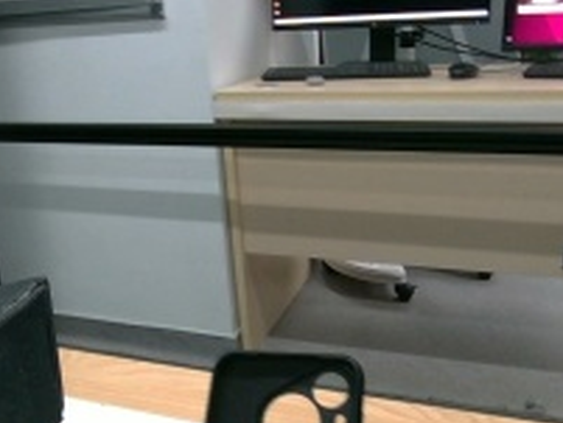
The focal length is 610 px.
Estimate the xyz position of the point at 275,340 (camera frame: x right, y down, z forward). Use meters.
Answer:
(-0.016, 0.389, 1.801)

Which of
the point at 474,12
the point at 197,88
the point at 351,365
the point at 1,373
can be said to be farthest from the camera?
the point at 474,12

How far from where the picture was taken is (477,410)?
1442mm

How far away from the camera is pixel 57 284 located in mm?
1826

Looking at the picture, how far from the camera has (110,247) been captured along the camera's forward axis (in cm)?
172.0

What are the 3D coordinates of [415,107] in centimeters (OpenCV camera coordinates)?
(28.8, -21.8, 131.7)

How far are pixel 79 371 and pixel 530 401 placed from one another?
1239mm

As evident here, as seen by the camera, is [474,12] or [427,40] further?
[427,40]

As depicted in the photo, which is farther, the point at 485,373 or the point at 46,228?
the point at 46,228

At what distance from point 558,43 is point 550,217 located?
19.38 inches

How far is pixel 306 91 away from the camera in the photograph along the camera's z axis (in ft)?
4.695

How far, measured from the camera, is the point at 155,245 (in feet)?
5.478

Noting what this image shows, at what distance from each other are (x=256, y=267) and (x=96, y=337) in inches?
21.47

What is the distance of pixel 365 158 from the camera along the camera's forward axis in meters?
1.429

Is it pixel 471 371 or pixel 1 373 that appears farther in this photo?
pixel 471 371

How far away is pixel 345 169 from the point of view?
1456 millimetres

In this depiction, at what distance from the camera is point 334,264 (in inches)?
83.36

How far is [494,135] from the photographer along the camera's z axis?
998 millimetres

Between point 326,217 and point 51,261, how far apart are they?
2.804 feet

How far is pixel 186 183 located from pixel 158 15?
40.6 centimetres

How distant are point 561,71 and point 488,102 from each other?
0.267m

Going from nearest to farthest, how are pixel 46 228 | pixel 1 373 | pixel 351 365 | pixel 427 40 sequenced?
pixel 1 373, pixel 351 365, pixel 46 228, pixel 427 40

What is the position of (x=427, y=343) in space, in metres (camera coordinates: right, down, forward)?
(0.426, 0.387, 1.747)
